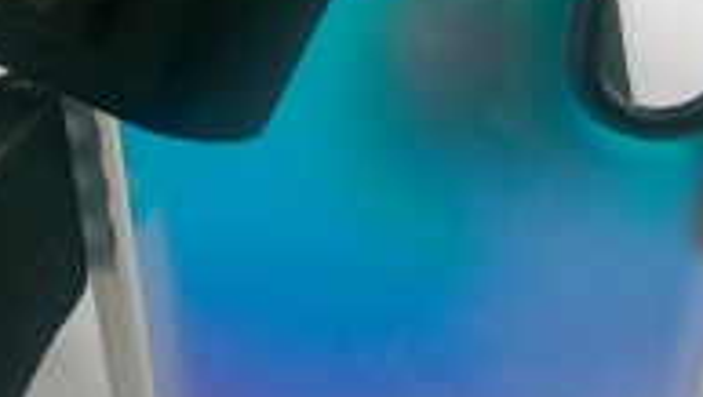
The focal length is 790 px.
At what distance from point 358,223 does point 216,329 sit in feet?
0.07

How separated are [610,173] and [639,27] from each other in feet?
0.62

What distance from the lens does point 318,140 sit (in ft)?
0.26

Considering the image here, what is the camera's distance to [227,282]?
0.292 ft

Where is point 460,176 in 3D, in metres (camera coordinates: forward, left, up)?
(0.081, -0.011, 0.002)

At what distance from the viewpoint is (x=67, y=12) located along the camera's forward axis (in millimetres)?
62

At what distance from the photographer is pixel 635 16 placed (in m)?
0.25

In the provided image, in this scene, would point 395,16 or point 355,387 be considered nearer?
point 395,16

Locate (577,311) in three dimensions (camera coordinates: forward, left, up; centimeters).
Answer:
(8.8, -2.5, -1.2)

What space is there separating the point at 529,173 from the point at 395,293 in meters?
0.02

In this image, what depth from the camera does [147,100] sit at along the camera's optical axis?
0.220ft

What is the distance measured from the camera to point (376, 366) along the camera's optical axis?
0.307ft

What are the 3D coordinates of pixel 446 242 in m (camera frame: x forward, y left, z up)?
(0.085, -0.010, -0.004)

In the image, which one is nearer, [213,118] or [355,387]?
[213,118]

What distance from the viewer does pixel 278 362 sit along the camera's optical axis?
0.09m

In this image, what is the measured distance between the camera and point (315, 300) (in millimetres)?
89

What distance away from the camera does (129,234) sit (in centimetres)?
8.7

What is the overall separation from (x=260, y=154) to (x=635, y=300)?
4.3 cm

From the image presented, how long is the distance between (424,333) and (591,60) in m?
0.04

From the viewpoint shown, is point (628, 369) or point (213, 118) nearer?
point (213, 118)
